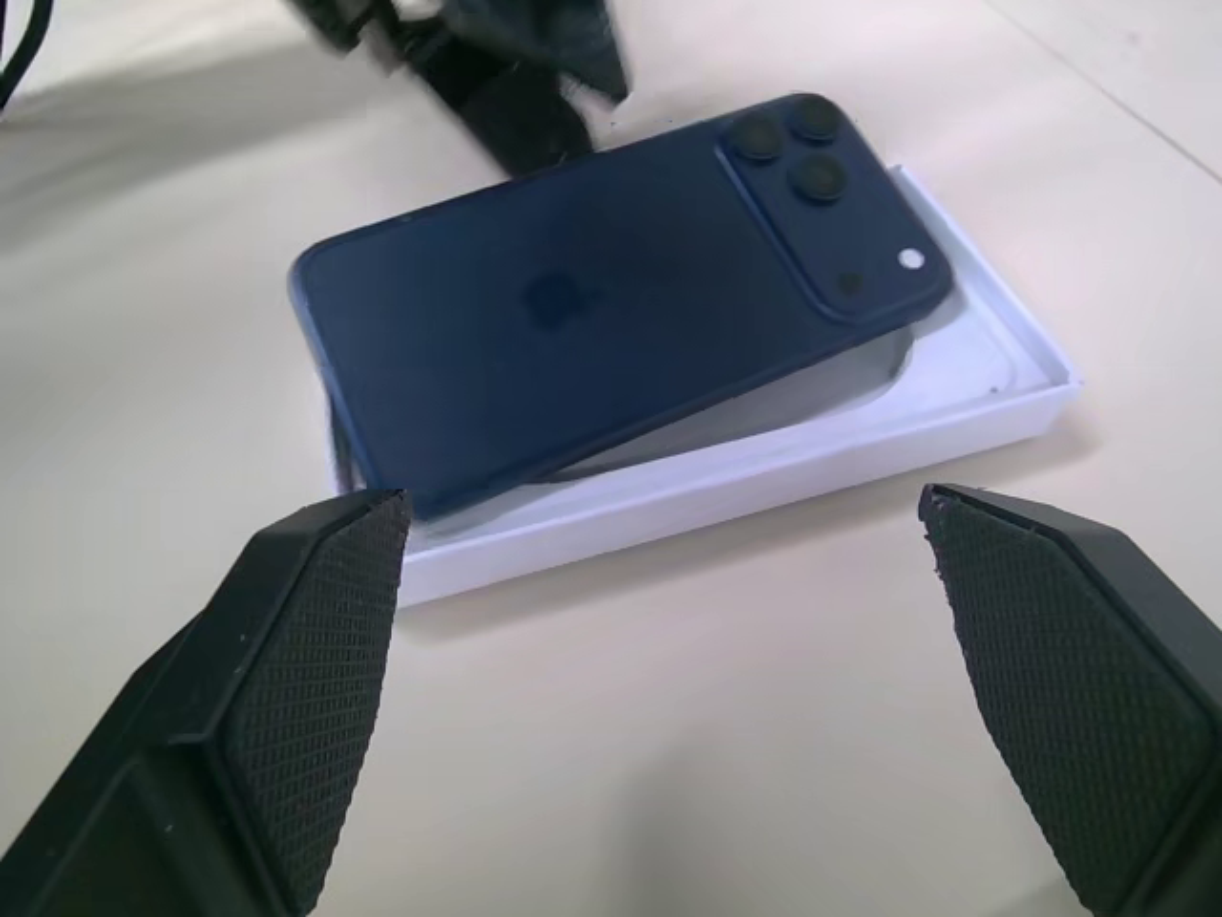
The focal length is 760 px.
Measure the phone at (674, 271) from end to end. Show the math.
True span ≈ 15.9 cm
Opposite edges: (330, 397), (895, 191)
Apparent span = √((895 − 330)² + (397 − 191)²) = 601 px
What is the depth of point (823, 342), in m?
0.185
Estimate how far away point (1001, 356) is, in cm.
19.8
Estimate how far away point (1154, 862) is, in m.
0.061
